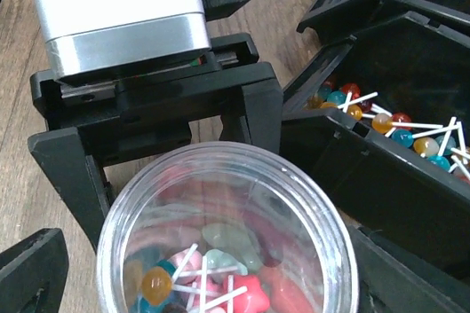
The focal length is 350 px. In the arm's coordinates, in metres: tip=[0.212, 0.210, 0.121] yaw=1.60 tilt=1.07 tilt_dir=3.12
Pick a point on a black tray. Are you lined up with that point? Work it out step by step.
Black tray: at (423, 66)
Going straight down, the gripper lands at: (188, 288)
Gap right in the image ≈ 0.159 m
Gap up in the image ≈ 0.145 m
Image right, in the arm's axes = (cos(yaw), sin(yaw)) = (cos(1.60), sin(1.60)) = (-0.029, 1.000)
Image up, in the arm's axes = (-sin(yaw), cos(yaw)) = (-1.000, -0.029)
Move = gap right * image right + gap up * image up = 0.159 * (-0.029, 1.000) + 0.145 * (-1.000, -0.029) = (-0.150, 0.155) m
Target = tip + move = (0.212, 0.210) + (-0.150, 0.155) = (0.062, 0.365) m
Length of the move = sqrt((-0.150)^2 + 0.155^2) = 0.216 m
Lined up (within 0.02 m)? 0.216 >= 0.02, so no
